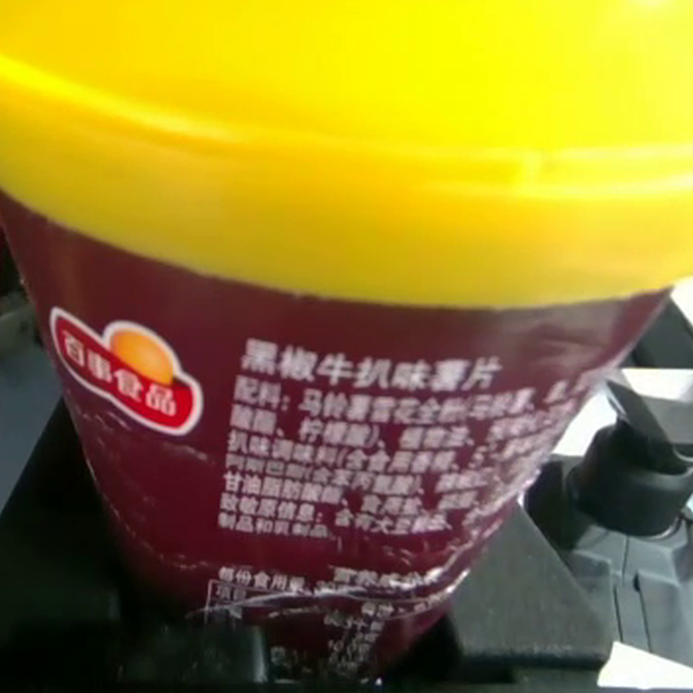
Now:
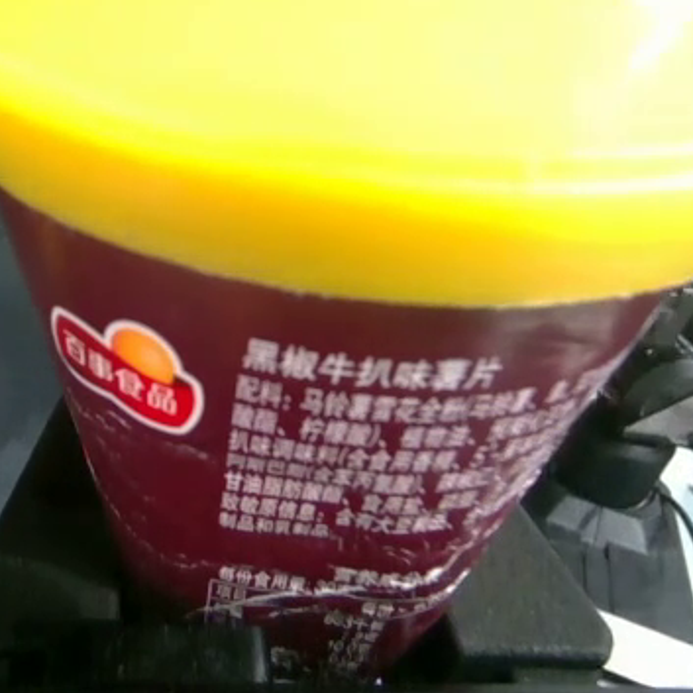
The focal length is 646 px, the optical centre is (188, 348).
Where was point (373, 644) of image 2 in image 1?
on the gripper
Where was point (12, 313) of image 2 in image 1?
[22, 357]
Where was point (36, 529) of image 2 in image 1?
on the gripper
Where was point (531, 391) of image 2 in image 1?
on the gripper
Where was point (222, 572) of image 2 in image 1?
on the gripper
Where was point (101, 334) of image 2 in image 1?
on the gripper
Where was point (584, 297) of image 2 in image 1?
on the gripper
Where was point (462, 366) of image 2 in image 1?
on the gripper
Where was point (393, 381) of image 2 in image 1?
on the gripper
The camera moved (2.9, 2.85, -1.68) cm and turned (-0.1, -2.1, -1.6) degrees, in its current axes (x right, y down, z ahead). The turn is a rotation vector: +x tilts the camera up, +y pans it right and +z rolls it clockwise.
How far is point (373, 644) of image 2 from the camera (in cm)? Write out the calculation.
Match in image 1: it moves with the camera, so can't triangulate
Depth by eye ~ 6.9 cm
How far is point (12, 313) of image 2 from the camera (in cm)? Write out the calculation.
Match in image 1: (22, 357)
Lens distortion: small
With the camera's turn undone = (22, 357) rotated by (0.1, 2.1, 1.6) degrees = (47, 352)
Disparity in y = 352 - 313 = 39 px
Pixels from centre = 352 - 348 = 4 px
Depth = (focal length * move down - pixels from centre * move ahead) / disparity = (646 * 2.85 - 4 * (-1.68)) / 39 = (1841.1 - (-6.72)) / 39 = 1847.82 / 39 = 47.4 cm
